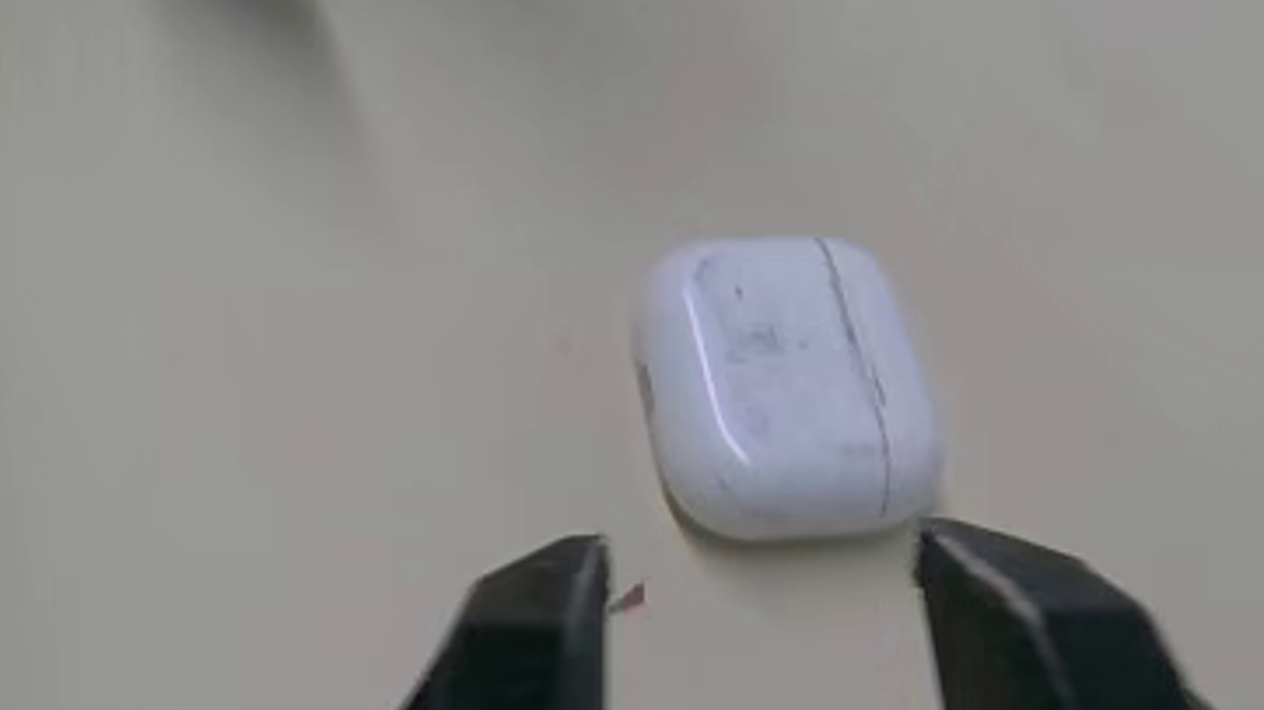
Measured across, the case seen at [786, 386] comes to 4.2 cm.
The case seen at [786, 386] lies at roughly 19.7 cm from the camera.
